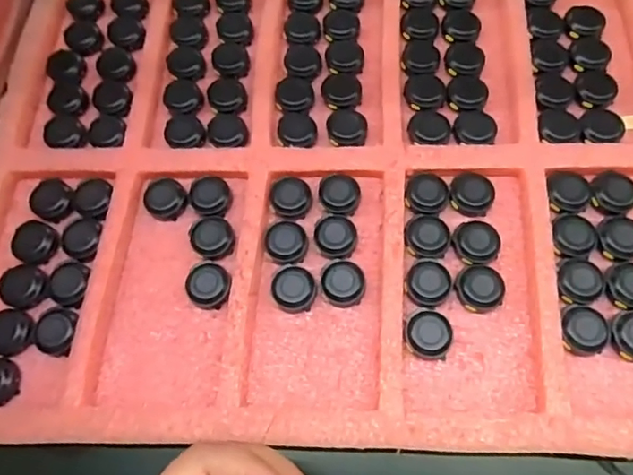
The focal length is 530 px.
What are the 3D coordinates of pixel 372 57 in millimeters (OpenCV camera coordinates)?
(44, -139, 407)

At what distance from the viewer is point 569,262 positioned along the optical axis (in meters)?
0.344

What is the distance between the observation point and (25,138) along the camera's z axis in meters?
0.401

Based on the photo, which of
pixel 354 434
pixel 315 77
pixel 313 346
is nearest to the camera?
pixel 354 434

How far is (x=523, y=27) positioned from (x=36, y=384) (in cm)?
42.8

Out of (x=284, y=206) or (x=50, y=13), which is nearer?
(x=284, y=206)

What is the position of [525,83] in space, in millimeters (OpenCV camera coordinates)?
(155, -114, 388)

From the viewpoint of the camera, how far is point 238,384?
0.331 meters

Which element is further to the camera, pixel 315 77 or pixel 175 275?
pixel 315 77

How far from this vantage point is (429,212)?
36.6cm

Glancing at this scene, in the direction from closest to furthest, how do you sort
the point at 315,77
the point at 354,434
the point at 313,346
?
1. the point at 354,434
2. the point at 313,346
3. the point at 315,77

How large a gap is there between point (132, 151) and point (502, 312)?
28.1 cm

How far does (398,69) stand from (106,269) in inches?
10.05

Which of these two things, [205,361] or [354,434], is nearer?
[354,434]

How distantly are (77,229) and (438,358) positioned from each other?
0.855 feet

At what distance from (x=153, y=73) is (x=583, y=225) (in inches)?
13.07

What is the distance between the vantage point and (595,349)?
32.4cm

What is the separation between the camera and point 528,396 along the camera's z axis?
0.327m

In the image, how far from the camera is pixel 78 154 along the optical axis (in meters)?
0.392

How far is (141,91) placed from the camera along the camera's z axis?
1.342ft

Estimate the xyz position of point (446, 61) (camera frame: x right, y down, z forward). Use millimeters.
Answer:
(100, -136, 404)

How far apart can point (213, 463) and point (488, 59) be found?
0.339m

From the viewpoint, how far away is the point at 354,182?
37.5 cm
